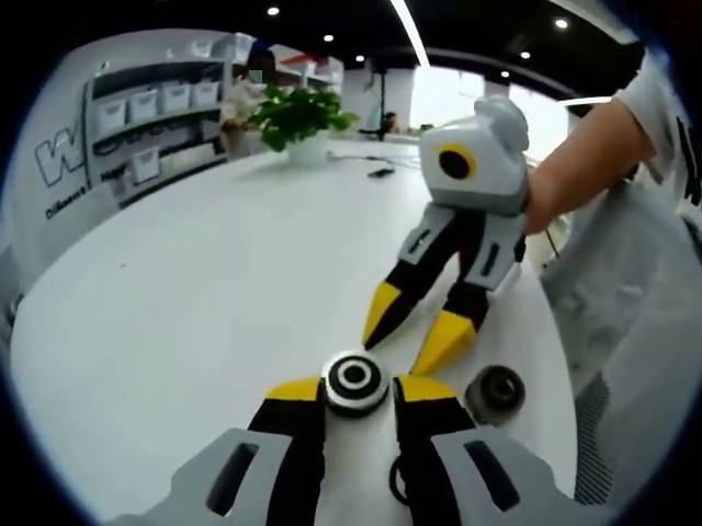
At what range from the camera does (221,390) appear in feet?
0.415

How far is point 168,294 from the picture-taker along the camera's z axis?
200 mm

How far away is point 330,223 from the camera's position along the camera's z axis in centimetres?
34.3

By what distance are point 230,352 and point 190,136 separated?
2.750m

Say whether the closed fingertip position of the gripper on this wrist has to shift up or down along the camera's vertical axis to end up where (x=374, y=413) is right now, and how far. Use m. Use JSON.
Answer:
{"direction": "down", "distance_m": 0.031}

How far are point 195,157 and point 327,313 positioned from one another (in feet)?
8.208

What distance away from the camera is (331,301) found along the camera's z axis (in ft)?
0.677

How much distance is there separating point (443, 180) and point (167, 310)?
0.920ft

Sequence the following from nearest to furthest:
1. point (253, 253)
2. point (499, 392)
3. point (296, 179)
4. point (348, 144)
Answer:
point (499, 392) → point (253, 253) → point (296, 179) → point (348, 144)

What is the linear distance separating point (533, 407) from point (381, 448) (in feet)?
0.384

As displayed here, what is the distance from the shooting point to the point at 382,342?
0.563 feet

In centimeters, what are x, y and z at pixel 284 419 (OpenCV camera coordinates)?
(-2.5, 5.3, 6.7)

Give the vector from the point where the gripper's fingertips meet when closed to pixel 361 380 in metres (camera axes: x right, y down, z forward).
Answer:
(-0.001, 0.006, 0.009)

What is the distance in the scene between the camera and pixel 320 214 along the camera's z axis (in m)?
0.369

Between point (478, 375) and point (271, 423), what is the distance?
0.419ft

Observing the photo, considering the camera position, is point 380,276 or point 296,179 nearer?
point 380,276

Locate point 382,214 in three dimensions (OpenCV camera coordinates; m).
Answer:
(0.041, -0.090, 0.375)

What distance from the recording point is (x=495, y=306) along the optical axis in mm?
202

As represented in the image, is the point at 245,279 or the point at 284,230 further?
the point at 284,230

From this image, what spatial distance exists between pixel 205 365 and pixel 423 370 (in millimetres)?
156

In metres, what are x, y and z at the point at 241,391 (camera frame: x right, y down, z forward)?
(-0.079, 0.084, 0.129)

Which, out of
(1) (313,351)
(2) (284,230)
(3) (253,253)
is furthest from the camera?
(2) (284,230)

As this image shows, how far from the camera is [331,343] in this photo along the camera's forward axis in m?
0.170

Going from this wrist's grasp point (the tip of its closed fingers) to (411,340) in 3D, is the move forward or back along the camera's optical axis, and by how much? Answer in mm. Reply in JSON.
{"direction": "forward", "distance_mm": 57}

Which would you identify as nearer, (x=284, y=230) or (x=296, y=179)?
(x=284, y=230)

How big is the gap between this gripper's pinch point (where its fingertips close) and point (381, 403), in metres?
0.032

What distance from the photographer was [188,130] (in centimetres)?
166.9
